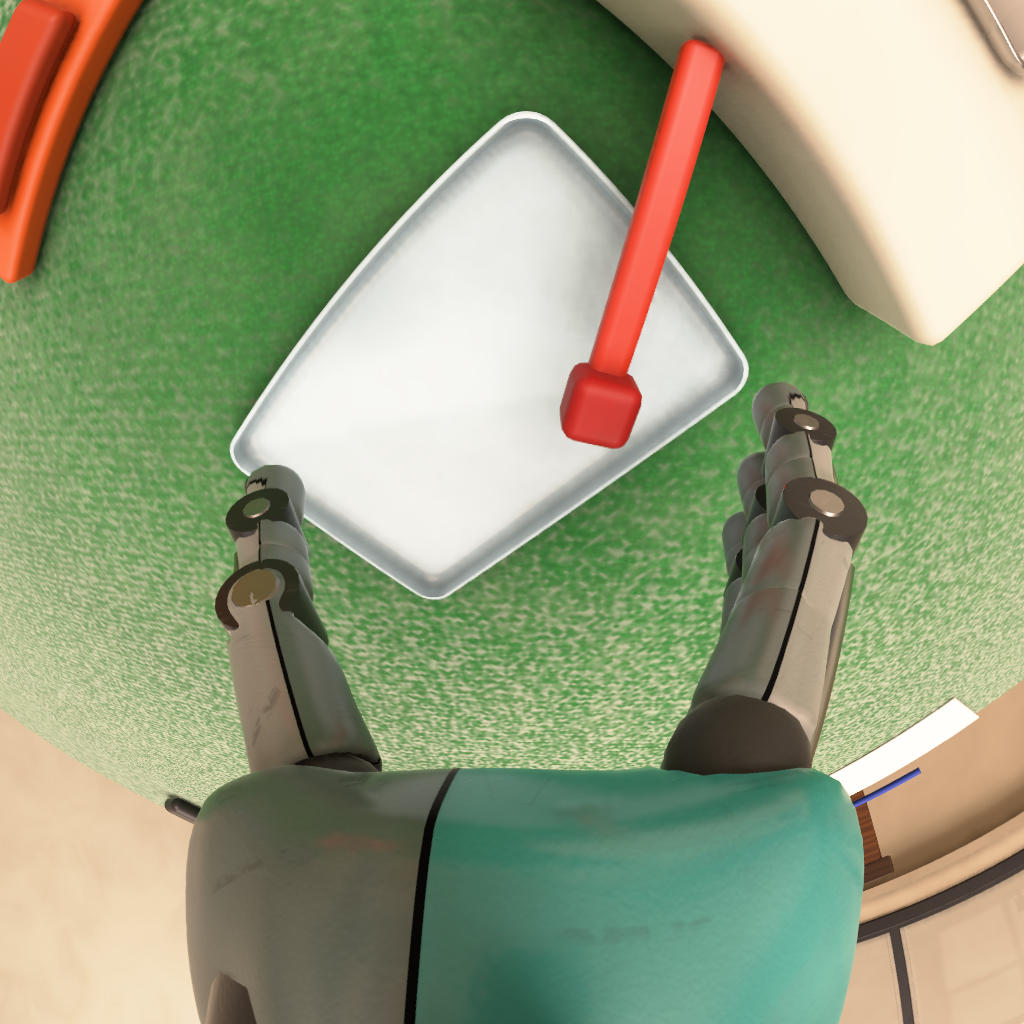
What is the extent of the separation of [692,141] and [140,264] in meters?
0.18

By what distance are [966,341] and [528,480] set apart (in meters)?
0.20

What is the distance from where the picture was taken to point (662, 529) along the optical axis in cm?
20.3

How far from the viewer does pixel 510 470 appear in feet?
0.60

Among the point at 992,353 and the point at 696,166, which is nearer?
the point at 696,166

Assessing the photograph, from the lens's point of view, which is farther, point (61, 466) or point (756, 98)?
point (61, 466)

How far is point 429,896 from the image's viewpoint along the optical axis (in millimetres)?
26

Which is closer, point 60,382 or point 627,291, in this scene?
point 627,291

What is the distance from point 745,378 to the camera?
0.478 feet

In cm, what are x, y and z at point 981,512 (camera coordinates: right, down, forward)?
(26.1, 0.0, 19.2)

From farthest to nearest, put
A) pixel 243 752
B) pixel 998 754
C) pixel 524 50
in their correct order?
pixel 998 754 → pixel 243 752 → pixel 524 50

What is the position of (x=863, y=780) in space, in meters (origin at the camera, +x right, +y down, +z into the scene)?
(0.433, 0.331, 0.448)

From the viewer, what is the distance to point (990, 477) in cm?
17.7

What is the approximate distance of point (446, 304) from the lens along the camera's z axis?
145 mm

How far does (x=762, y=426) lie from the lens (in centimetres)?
9.8

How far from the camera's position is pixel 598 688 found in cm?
28.1

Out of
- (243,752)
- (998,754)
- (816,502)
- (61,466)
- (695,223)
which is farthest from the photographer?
(998,754)

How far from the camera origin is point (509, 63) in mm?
100

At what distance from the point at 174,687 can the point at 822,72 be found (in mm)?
480

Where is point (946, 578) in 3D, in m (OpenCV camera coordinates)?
(0.267, 0.041, 0.224)

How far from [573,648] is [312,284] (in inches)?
8.21

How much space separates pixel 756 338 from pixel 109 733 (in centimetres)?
71.9

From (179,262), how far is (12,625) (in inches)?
17.51
